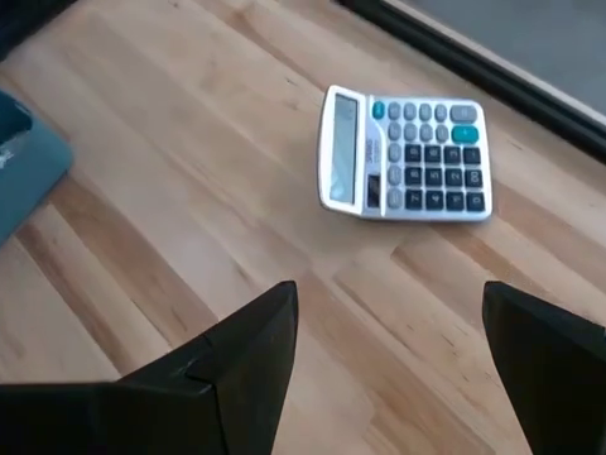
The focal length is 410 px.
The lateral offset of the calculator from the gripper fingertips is 1.1 inches to the right.
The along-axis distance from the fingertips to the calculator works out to 10.2 inches.
